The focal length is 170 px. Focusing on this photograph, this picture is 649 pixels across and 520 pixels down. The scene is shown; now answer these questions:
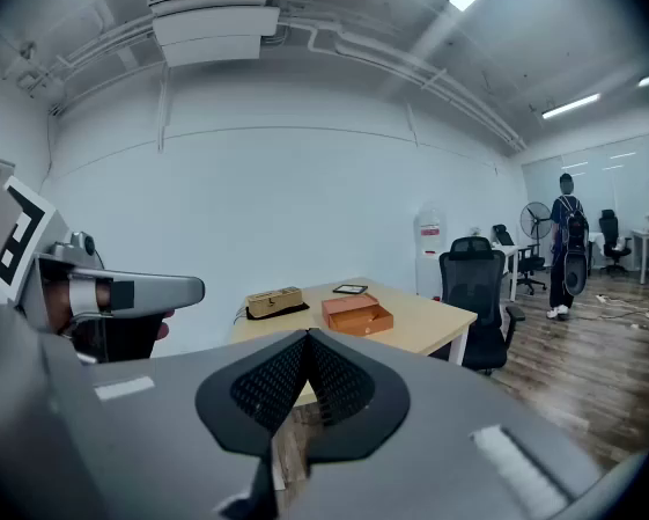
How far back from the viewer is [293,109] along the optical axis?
1.220m

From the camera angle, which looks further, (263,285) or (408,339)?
(263,285)

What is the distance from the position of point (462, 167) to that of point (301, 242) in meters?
2.498

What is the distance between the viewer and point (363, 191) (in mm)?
1468

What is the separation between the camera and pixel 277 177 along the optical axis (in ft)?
4.038

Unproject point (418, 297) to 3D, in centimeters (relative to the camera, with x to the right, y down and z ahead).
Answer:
(51.9, 20.9, 91.2)

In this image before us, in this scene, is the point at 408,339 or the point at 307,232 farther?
the point at 307,232

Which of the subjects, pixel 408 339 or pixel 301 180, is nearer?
pixel 408 339

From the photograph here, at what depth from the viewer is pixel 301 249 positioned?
4.368ft

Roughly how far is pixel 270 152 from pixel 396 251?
55.92 inches

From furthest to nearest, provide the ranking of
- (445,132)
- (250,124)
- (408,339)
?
(445,132) > (250,124) > (408,339)

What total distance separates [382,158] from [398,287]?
127.5cm

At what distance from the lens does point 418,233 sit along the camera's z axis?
5.425 ft

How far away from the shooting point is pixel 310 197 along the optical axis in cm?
132.4

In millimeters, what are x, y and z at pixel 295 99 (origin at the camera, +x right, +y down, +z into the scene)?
(-243, -1468, 1216)

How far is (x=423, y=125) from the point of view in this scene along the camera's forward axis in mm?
1691

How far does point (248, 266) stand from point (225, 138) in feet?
3.454

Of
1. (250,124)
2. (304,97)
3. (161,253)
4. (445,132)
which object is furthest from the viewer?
(445,132)

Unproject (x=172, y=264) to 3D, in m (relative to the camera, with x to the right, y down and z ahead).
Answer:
(-1.122, 0.052, 1.039)

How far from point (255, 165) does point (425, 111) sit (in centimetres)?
232.0

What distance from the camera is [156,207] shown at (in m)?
0.959

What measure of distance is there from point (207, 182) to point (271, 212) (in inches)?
21.66

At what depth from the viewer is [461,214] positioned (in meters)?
1.928
